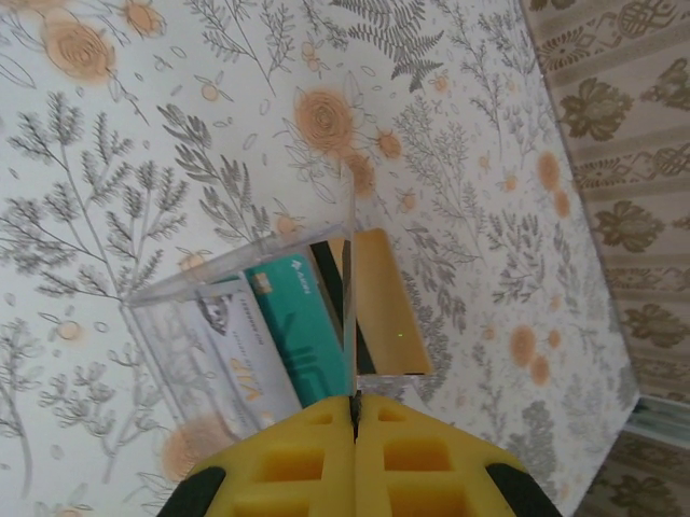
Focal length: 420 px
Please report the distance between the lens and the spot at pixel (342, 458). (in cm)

6.6 cm

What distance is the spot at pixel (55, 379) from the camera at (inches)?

7.9 in

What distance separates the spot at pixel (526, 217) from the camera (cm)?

41.1 cm

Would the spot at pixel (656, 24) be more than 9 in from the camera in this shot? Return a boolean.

True

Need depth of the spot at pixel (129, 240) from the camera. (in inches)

8.6 in

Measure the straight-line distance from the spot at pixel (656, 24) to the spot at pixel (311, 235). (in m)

0.366 m

